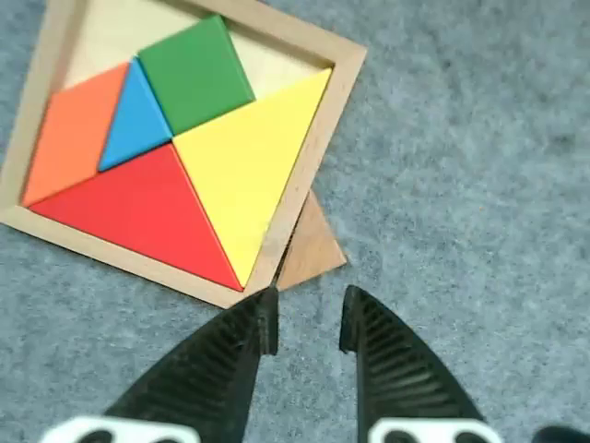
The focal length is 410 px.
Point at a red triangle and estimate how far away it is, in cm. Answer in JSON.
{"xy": [139, 212], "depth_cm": 17.3}
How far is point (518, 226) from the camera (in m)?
0.18
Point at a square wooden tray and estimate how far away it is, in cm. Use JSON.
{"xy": [343, 81], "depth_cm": 16.2}
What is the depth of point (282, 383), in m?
0.20
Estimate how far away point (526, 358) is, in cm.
18.8
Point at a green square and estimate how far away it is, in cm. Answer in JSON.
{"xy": [194, 72], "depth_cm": 16.2}
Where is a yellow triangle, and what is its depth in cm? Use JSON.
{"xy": [250, 156], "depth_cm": 16.7}
